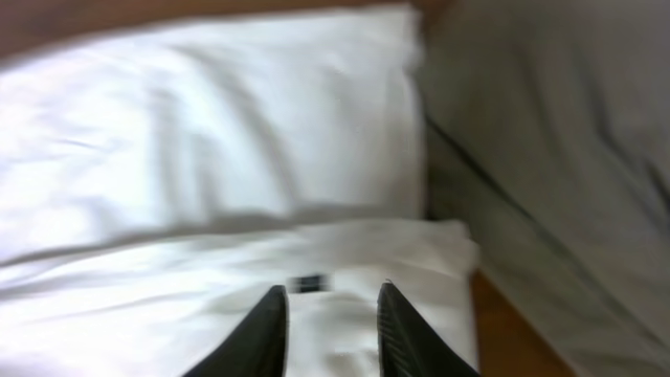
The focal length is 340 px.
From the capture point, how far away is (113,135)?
0.731 feet

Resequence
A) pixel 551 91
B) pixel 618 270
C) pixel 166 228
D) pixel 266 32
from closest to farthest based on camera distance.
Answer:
pixel 618 270 → pixel 551 91 → pixel 166 228 → pixel 266 32

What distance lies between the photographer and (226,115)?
0.21 m

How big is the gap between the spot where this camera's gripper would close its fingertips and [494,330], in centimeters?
10.9

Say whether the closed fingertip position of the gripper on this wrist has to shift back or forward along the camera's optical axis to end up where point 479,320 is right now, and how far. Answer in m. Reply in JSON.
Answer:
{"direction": "forward", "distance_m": 0.069}

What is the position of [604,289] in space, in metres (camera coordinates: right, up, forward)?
(0.125, -0.047, 0.154)

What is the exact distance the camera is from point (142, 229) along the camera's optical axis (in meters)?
0.20

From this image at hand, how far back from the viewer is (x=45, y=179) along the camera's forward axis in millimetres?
223

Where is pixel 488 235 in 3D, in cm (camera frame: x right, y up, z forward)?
(7.9, -2.4, 17.0)

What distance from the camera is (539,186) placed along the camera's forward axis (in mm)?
167

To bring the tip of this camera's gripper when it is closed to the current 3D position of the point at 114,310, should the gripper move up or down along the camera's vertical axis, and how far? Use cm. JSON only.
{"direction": "down", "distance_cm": 3.4}

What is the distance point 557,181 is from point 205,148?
0.642 feet

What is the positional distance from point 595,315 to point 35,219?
1.047ft

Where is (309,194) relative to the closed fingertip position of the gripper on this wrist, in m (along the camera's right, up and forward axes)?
(-0.013, 0.031, 0.098)

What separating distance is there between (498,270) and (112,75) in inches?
10.76

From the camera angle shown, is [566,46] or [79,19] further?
[79,19]

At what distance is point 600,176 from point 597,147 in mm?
15

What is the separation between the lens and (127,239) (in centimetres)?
20.2

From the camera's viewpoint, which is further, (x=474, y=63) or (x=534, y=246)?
(x=474, y=63)

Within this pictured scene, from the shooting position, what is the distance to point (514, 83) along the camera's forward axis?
0.18 m

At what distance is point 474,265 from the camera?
0.553 ft

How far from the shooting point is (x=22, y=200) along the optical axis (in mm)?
221

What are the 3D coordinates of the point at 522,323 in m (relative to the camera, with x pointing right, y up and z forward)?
(0.091, -0.065, 0.161)

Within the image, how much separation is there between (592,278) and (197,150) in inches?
8.73

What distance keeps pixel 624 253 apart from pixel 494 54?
0.388ft

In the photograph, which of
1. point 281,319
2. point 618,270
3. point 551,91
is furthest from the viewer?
point 551,91

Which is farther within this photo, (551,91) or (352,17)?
(352,17)
